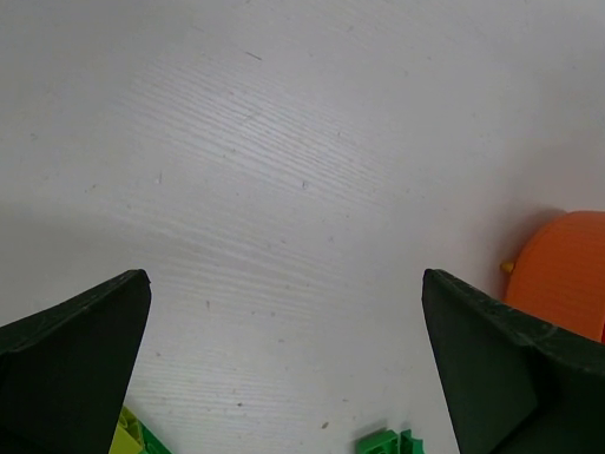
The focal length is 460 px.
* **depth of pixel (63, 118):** 0.228 metres
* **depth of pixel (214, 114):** 0.260 metres
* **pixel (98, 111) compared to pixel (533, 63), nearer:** Pixel (98, 111)
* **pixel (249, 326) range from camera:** 0.291 metres
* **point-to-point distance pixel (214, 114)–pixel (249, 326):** 0.130 metres
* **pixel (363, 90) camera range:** 0.299 metres
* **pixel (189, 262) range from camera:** 0.267 metres
